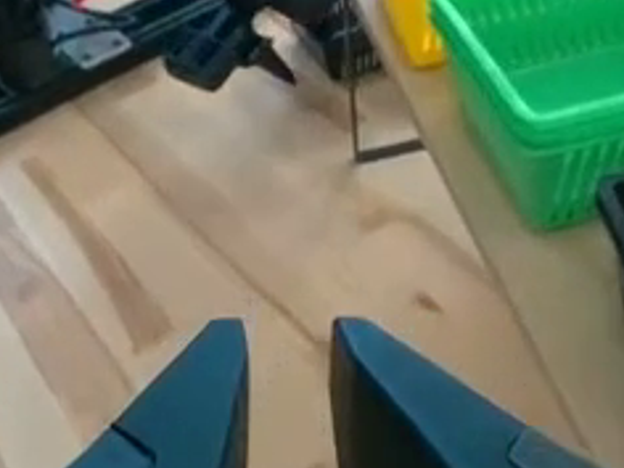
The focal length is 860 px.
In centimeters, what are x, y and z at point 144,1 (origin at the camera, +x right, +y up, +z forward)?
(-16.0, 22.0, 80.4)

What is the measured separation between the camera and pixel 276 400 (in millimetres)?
500

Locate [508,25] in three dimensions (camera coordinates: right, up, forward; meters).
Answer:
(0.087, 0.094, 0.399)

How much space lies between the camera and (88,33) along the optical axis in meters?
0.763

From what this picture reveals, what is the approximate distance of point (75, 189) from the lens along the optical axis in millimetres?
651

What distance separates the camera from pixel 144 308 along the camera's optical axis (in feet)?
1.836

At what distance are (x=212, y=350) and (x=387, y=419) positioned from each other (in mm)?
21

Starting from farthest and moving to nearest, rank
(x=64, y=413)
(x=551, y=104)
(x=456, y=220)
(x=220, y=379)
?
(x=456, y=220)
(x=64, y=413)
(x=551, y=104)
(x=220, y=379)

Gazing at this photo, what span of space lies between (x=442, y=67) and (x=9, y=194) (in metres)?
0.367

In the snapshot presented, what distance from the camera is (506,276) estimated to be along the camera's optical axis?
35.7 centimetres

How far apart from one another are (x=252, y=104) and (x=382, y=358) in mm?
620

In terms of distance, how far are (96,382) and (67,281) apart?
0.092m

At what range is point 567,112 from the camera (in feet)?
1.018

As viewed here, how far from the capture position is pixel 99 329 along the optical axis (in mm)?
550

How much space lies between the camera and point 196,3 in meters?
0.809

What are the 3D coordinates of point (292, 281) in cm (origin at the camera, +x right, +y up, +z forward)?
(-1.4, -3.0, 56.2)

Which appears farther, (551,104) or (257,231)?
(257,231)

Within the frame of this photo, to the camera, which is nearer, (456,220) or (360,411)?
(360,411)

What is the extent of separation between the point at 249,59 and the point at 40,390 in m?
0.272

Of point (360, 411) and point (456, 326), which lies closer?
point (360, 411)

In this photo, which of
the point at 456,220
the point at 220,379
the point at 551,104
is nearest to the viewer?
the point at 220,379

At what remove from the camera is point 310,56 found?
73.6 cm

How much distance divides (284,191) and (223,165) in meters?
0.058
